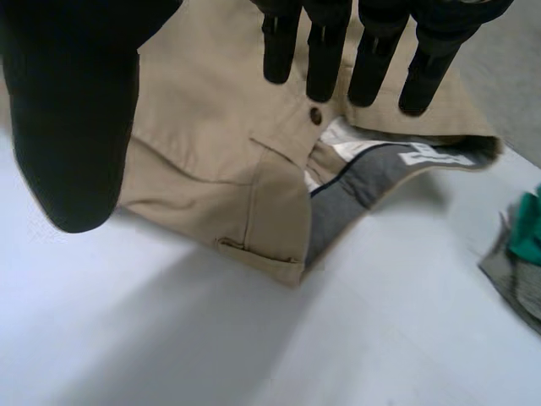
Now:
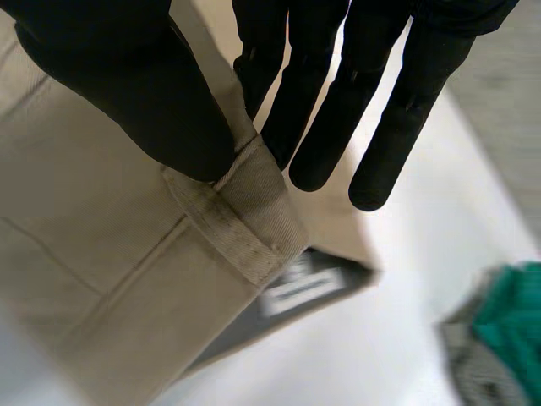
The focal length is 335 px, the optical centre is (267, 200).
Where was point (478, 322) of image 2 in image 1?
[513, 245]
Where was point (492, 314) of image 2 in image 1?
[522, 233]
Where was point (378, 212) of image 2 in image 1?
hidden
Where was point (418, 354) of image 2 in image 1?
[470, 295]
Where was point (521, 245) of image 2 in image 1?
[533, 179]
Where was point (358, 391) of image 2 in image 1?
[424, 339]
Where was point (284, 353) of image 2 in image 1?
[339, 321]
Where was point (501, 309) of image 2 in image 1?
[528, 225]
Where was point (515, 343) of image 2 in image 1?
out of view
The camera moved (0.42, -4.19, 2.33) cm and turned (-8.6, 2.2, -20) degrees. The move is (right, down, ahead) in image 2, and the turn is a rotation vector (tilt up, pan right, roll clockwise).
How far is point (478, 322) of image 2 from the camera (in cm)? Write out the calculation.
Same point in image 1: (513, 245)
Lens distortion: small
With the camera's turn undone = (513, 245) rotated by (8.6, -2.2, 20) degrees = (468, 270)
Parallax in y = 270 - 322 = -52 px
Pixels from centre = 270 - 200 = 70 px
Depth = (focal length * move down - pixels from centre * move ahead) / parallax = (335 * (-4.19) - 70 * 2.33) / (-52) = (-1403.65 - 163.1) / (-52) = -1566.75 / (-52) = 30.1 cm
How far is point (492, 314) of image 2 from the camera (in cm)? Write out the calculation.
Same point in image 1: (522, 233)
Lens distortion: small
With the camera's turn undone = (522, 233) rotated by (8.6, -2.2, 20) degrees = (481, 262)
Parallax in y = 262 - 314 = -52 px
Pixels from centre = 262 - 200 = 62 px
Depth = (focal length * move down - pixels from centre * move ahead) / parallax = (335 * (-4.19) - 62 * 2.33) / (-52) = (-1403.65 - 144.46) / (-52) = -1548.11 / (-52) = 29.8 cm
